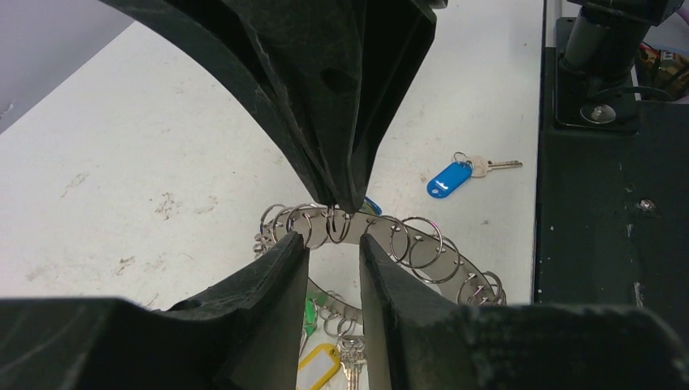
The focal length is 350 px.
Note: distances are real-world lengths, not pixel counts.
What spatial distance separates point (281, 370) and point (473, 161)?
0.291m

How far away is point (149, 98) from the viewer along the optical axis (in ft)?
1.629

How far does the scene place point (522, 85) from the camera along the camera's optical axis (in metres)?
0.390

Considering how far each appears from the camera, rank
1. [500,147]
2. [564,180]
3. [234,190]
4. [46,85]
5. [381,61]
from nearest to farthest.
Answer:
[381,61] < [564,180] < [500,147] < [234,190] < [46,85]

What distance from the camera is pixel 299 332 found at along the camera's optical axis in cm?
12.9

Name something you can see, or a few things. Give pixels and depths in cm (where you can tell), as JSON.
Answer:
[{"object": "blue key", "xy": [448, 179], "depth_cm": 32.5}, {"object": "keyring", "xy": [406, 243]}, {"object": "black plate", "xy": [610, 244], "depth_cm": 27.0}]

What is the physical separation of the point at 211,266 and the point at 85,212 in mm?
182

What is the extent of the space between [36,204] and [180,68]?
0.265m

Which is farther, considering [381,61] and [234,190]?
[234,190]

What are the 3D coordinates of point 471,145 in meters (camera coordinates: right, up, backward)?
(0.129, 0.054, -0.351)

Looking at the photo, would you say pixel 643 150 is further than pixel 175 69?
No

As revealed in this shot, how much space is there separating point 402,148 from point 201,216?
0.709ft

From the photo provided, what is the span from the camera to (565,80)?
372 millimetres

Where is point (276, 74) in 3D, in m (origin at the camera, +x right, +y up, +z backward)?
(-0.016, 0.030, -0.083)

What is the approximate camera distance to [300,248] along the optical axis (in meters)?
0.130

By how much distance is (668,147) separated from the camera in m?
0.311

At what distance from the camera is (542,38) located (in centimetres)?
43.8

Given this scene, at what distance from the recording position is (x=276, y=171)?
372 mm
